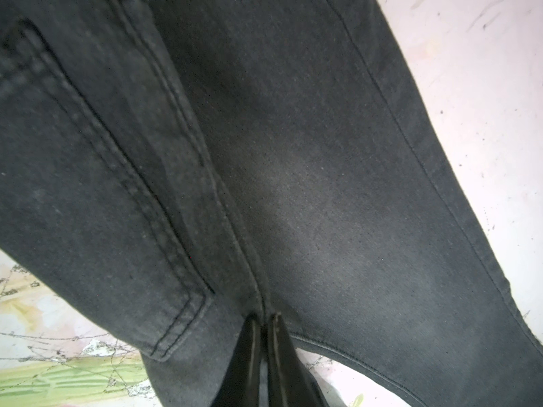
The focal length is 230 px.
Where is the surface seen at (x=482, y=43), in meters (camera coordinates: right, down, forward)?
(0.156, -0.111, 0.172)

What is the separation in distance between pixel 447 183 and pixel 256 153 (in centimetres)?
17.0

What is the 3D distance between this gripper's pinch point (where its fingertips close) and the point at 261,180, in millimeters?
83

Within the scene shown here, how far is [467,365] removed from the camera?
0.275 m

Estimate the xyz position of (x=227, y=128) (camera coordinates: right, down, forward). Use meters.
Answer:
(-0.027, -0.043, 0.136)

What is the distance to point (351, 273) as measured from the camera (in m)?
0.194

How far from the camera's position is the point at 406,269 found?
0.210m

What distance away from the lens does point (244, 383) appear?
63 mm

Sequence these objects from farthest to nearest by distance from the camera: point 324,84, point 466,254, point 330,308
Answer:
1. point 466,254
2. point 330,308
3. point 324,84

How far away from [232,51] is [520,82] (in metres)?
0.236

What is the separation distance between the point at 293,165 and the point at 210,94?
2.54 inches

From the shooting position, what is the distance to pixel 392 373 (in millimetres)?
248

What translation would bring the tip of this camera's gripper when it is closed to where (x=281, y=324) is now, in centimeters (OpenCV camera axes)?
(0.6, -0.6, -0.9)

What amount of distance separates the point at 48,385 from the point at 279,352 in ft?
0.654

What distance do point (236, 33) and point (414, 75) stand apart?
12.9cm

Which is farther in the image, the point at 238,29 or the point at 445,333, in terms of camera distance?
the point at 445,333

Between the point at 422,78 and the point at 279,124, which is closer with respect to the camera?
the point at 279,124

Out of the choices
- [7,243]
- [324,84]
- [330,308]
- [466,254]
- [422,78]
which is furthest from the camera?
[466,254]

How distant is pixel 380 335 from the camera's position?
225mm

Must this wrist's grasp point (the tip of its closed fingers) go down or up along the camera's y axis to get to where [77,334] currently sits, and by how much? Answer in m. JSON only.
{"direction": "down", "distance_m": 0.036}

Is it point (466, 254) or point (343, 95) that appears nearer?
point (343, 95)

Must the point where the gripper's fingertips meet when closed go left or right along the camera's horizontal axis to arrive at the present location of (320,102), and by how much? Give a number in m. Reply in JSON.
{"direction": "right", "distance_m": 0.034}

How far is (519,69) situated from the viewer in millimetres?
187

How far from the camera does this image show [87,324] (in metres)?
0.154

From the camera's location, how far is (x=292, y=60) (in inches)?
5.25

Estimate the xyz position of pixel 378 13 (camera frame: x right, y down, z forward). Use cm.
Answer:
(6.7, -11.2, 14.3)

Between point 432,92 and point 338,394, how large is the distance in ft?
0.917
